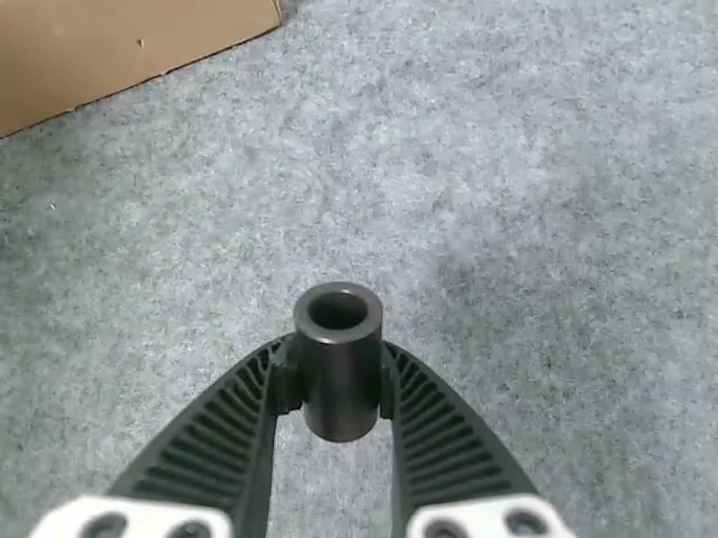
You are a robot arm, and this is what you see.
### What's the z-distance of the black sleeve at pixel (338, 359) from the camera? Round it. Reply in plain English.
The estimated depth of the black sleeve at pixel (338, 359) from the camera is 11 cm.

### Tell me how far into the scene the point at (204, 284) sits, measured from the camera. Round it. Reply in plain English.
The photo places the point at (204, 284) at a depth of 23 cm.

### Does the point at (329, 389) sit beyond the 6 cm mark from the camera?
Yes.

